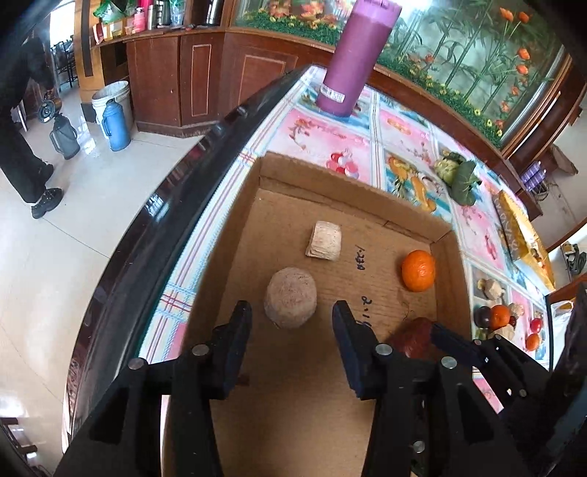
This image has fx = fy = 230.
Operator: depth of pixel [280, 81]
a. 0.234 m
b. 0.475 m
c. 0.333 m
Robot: c. 0.333 m
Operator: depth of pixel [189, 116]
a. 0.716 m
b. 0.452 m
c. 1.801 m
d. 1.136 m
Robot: d. 1.136 m
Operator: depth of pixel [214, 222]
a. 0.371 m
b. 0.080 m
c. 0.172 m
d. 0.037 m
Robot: c. 0.172 m
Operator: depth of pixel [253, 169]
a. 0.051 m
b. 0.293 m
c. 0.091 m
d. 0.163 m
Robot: d. 0.163 m
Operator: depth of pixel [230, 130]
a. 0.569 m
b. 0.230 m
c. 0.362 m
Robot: b. 0.230 m
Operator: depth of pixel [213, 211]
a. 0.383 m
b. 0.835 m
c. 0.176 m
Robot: c. 0.176 m
